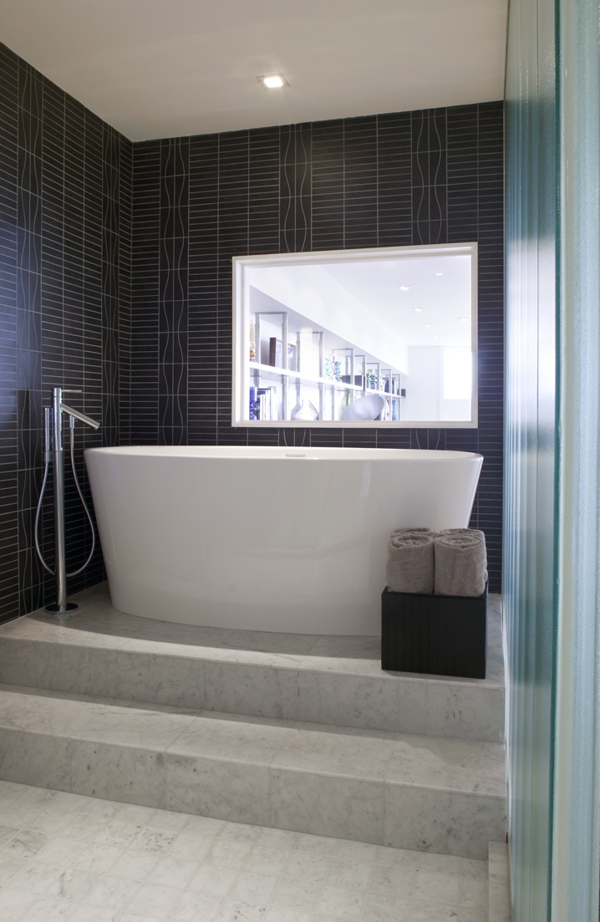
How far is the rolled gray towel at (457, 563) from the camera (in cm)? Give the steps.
Endpoints: (462, 529), (462, 597)
Physical span ≈ 21.7 cm
Apparent span = 597 − 529 = 68 px
Focal length ≈ 710 px
Depth = focal length × physical span / apparent span = 710 × 21.7 / 68 = 226.6 cm
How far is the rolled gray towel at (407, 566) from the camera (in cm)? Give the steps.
Endpoints: (410, 529), (410, 593)
Physical span ≈ 20.9 cm
Apparent span = 593 − 529 = 64 px
Depth = focal length × physical span / apparent span = 710 × 20.9 / 64 = 231.9 cm
